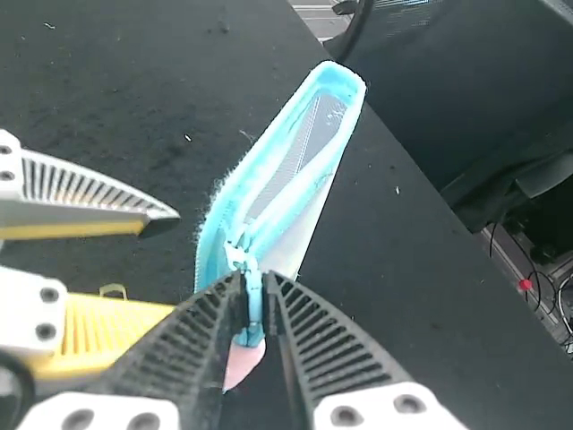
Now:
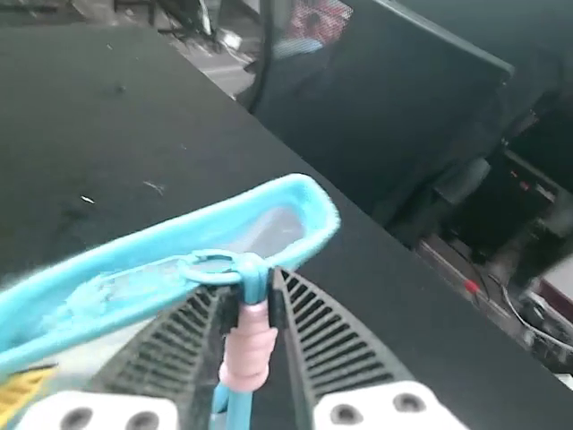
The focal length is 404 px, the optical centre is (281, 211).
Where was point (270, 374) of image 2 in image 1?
hidden
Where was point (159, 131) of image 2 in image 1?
[257, 79]
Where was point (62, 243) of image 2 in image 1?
[162, 174]
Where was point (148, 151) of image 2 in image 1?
[244, 99]
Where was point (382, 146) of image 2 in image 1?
[473, 128]
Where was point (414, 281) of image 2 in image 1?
[478, 275]
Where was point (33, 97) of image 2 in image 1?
[148, 26]
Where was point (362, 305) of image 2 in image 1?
[421, 287]
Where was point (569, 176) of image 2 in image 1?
out of view
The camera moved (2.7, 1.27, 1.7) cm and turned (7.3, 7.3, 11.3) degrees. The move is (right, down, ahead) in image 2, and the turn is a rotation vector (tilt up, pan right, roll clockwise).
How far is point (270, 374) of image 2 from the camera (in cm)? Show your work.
In image 1: hidden, so can't triangulate
Depth ≈ 31.9 cm
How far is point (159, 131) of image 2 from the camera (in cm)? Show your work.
In image 1: (257, 79)
Lens distortion: small
Corrected for the turn = (257, 79) rotated by (-7.3, -7.3, -11.3) degrees = (186, 144)
Shift in x = 186 − 159 = 27 px
Pixels from centre = 186 − 281 = -95 px
Depth = (focal length × move right − pixels from centre × move ahead) / shift = (404 × 2.7 − (-95) × 1.7) / 27 = (1090.8 − (-161.5)) / 27 = 1252.3 / 27 = 46.4 cm
